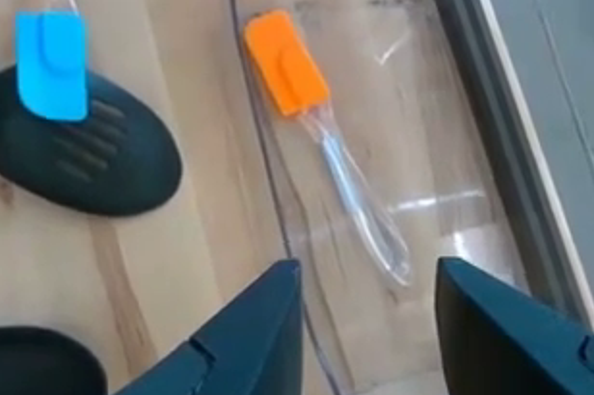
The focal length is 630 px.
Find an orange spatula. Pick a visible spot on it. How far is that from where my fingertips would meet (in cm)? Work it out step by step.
Where the fingertips would meet: pixel (382, 291), depth ≈ 10.9 cm
Orange spatula: pixel (288, 64), depth ≈ 36.3 cm
Forward = object depth - fingertip depth = 36.3 - 10.9 = 25.4 cm
Right of the fingertips ≈ -3.0 cm
Down from the fingertips ≈ -8.8 cm
Total distance = √(forward² + right² + down²) = √(25.4² + (-3.0)² + (-8.8)²) = 27.0 cm
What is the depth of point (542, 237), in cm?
38.1
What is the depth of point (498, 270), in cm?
38.3
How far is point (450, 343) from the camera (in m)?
0.099
